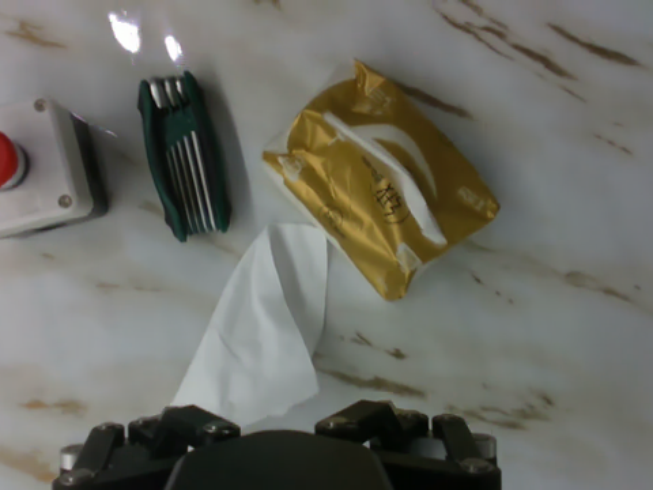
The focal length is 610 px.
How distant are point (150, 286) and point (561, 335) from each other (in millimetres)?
286

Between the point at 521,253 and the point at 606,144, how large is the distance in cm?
9.6

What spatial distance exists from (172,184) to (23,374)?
0.166 meters

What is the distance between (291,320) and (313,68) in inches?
6.90

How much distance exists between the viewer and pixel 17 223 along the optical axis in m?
0.345

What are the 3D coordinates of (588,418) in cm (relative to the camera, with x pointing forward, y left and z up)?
(44.0, -18.0, -12.0)

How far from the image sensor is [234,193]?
0.422 meters

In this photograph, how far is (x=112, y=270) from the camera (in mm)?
415

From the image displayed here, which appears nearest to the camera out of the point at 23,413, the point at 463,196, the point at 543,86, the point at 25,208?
the point at 25,208

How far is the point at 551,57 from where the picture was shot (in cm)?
43.9

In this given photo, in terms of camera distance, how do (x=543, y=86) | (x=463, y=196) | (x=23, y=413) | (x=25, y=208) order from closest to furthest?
(x=25, y=208)
(x=463, y=196)
(x=23, y=413)
(x=543, y=86)

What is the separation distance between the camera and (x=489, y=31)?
0.436 metres

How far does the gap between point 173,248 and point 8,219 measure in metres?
0.108

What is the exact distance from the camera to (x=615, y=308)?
0.442 meters

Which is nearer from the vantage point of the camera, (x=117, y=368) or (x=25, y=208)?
(x=25, y=208)

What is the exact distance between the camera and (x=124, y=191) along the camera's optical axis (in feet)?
1.365

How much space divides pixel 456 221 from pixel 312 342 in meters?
0.129

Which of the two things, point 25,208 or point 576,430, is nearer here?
point 25,208

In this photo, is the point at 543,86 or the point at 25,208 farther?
the point at 543,86

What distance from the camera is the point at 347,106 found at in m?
0.380

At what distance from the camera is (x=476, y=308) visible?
434 millimetres

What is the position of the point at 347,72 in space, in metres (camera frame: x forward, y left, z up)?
(0.397, -0.013, 0.111)

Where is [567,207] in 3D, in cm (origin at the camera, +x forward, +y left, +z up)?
(44.0, -16.7, 2.6)
